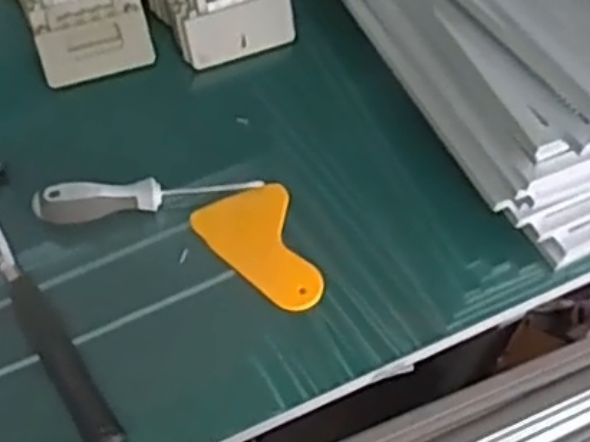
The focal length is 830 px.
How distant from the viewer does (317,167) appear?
0.80m

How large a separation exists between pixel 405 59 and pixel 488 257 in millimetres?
156

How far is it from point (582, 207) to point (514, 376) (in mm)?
195

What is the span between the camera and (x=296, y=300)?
1.841 ft

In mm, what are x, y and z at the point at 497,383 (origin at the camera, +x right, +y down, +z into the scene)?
(169, 139, 707)

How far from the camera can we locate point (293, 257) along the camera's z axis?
1.883ft

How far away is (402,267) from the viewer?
2.406ft

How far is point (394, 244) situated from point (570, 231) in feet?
0.60

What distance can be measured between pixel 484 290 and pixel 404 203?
0.11m

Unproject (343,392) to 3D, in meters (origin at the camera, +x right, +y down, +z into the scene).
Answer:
(0.031, 0.114, 0.544)

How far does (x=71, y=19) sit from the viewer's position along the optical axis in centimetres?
64.0

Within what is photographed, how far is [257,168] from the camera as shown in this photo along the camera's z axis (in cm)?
83.9

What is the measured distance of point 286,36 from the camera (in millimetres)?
675

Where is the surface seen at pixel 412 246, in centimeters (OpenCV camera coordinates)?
(9.7, 2.3, 70.5)

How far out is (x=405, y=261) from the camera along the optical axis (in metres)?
0.72

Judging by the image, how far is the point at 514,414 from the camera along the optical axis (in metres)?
0.69
